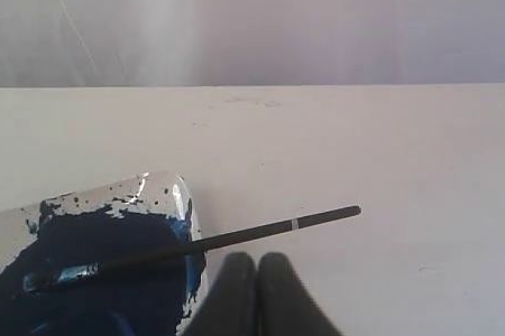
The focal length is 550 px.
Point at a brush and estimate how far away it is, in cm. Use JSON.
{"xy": [40, 281], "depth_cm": 52.9}
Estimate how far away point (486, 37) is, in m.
0.660
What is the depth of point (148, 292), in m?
0.498
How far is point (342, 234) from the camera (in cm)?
50.9
